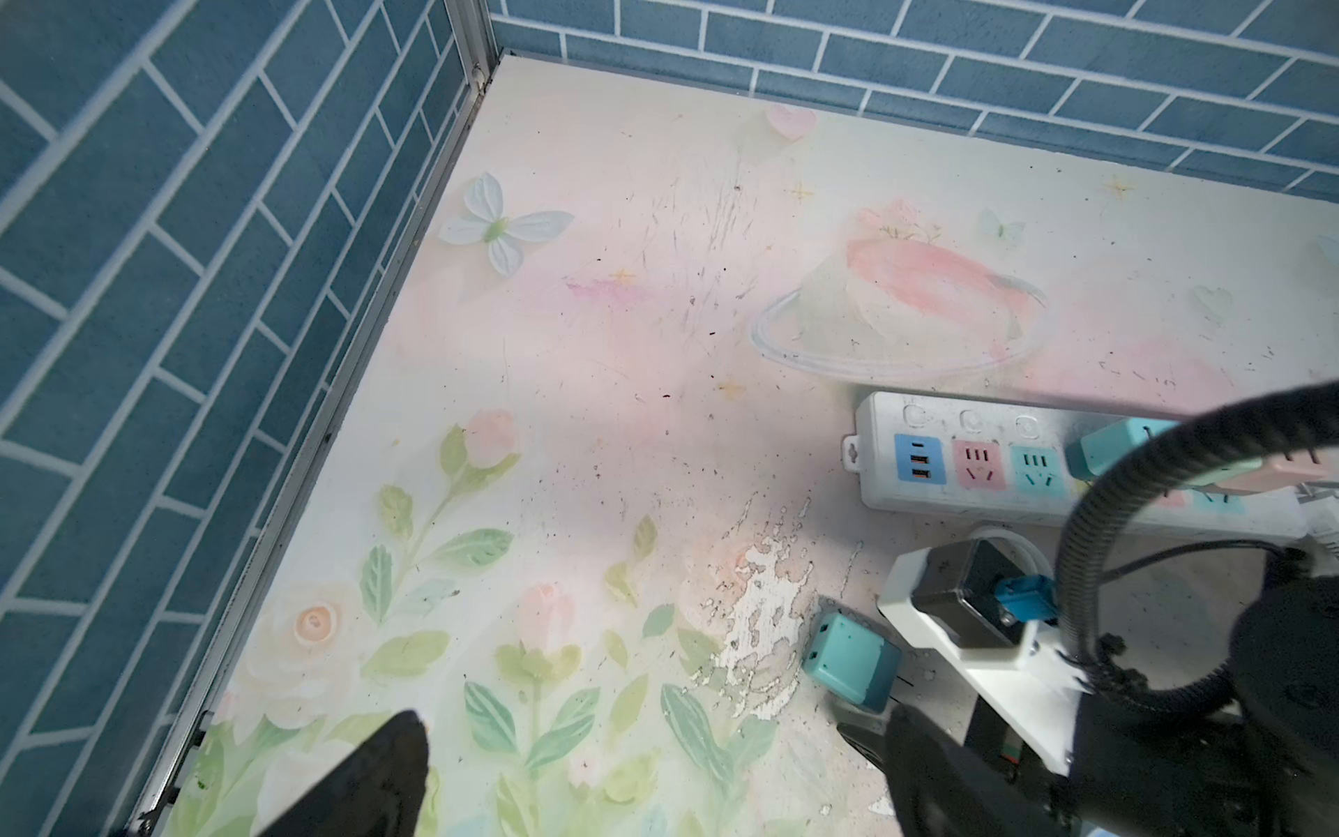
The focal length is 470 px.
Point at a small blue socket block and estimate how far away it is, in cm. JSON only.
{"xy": [853, 660], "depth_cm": 29.1}
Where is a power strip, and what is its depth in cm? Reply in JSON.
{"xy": [964, 457], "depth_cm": 33.8}
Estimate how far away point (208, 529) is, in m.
0.327
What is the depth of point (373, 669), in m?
0.303
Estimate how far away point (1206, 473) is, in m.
0.093
